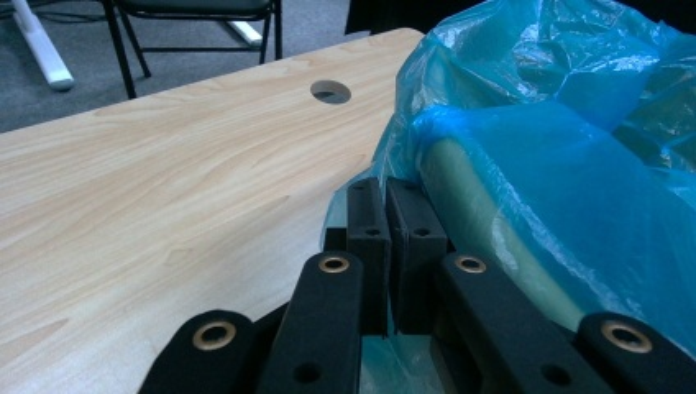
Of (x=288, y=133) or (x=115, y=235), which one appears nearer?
(x=115, y=235)

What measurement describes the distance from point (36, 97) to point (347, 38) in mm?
1287

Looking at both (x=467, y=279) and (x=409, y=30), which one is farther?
(x=409, y=30)

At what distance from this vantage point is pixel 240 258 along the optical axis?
272mm

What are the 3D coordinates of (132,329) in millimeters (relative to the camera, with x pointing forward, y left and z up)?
(227, 138, -84)

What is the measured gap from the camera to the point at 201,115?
365mm

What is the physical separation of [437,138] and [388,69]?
0.417 metres

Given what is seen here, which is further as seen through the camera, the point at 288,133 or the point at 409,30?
the point at 409,30

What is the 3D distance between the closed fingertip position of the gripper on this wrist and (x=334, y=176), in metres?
0.233

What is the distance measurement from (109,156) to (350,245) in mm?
315

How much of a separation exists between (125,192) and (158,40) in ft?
4.748

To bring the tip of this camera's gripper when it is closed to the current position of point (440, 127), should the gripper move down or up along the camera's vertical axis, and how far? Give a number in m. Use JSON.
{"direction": "up", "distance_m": 0.029}

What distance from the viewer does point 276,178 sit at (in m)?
0.329

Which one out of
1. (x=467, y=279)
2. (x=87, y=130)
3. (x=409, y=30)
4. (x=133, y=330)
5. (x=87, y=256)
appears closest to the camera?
(x=467, y=279)

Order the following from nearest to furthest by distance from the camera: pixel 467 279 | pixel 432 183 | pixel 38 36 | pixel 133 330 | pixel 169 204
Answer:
pixel 467 279 < pixel 432 183 < pixel 133 330 < pixel 169 204 < pixel 38 36

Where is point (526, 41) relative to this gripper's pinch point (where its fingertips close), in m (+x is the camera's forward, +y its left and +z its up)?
(0.051, -0.073, 0.080)

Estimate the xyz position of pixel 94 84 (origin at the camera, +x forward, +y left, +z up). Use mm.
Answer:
(1256, 901, 401)

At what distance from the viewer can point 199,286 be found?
252 millimetres

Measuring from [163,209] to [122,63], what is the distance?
86.8cm

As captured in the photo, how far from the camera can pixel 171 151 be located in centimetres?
32.7

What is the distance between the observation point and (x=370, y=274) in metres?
0.080

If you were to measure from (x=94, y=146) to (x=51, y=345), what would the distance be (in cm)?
17.4

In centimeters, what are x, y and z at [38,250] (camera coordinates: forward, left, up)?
(24.8, 21.7, -3.7)

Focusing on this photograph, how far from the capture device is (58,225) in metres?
0.262

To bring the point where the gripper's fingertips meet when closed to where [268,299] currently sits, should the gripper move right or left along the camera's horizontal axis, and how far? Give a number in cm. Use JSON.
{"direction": "left", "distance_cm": 6.7}

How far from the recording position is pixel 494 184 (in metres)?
0.095

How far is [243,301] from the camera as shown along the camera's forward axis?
0.251m
